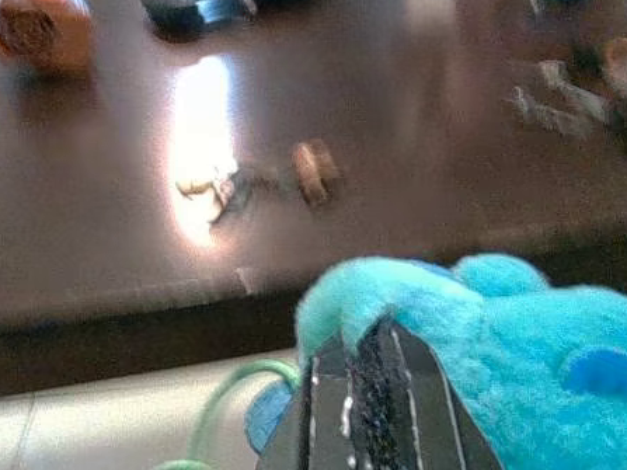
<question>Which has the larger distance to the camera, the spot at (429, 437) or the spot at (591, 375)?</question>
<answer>The spot at (591, 375).</answer>
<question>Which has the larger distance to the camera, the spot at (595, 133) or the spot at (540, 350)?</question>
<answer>The spot at (595, 133).</answer>
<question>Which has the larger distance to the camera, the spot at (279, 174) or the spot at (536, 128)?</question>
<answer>The spot at (536, 128).</answer>
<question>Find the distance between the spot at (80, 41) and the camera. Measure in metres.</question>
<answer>Approximately 0.460 m.</answer>
